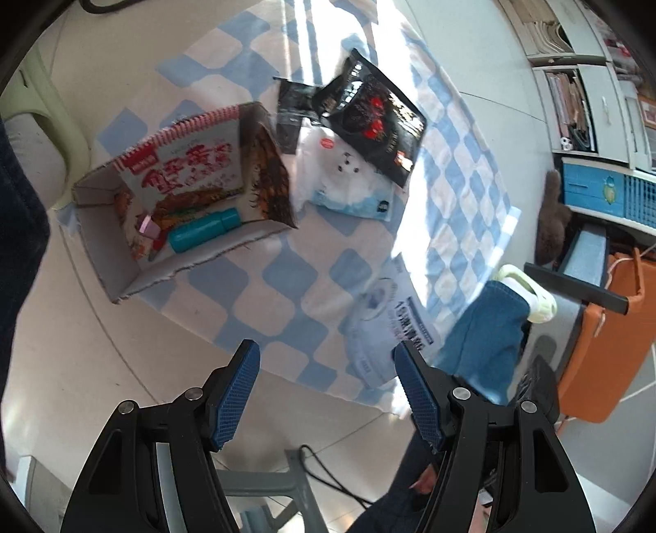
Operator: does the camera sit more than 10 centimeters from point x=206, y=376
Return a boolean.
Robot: true
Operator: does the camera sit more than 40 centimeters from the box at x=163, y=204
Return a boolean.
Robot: false
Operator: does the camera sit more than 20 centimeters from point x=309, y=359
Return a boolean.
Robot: true
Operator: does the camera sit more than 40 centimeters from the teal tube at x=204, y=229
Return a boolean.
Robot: false
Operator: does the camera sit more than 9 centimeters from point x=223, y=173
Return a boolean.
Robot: true
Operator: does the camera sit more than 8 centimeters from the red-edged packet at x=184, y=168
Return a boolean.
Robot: true
